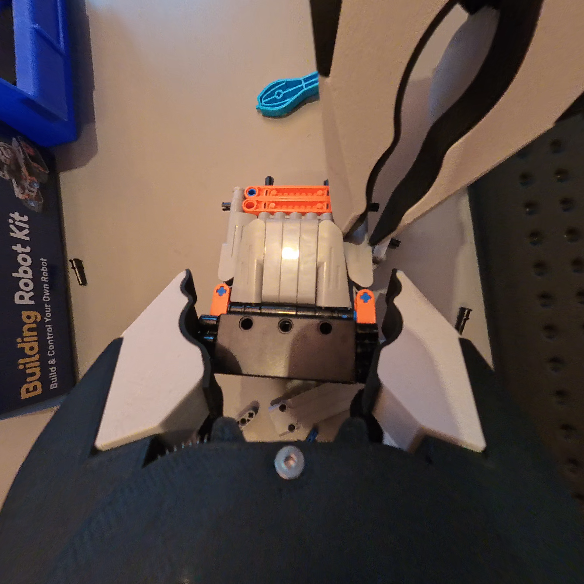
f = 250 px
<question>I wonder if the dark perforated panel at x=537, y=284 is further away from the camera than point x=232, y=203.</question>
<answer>Yes</answer>
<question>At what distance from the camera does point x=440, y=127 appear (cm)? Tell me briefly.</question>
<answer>Close to 7.7 centimetres.</answer>
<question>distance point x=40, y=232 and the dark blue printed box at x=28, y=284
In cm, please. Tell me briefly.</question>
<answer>Best guess: 4.8 centimetres.</answer>
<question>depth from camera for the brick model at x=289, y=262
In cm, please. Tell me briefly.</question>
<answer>Close to 10.7 centimetres.</answer>
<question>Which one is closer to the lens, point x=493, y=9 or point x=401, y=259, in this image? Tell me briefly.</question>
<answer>Point x=493, y=9, I think.</answer>
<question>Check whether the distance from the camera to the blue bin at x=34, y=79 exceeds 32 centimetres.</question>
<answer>No</answer>
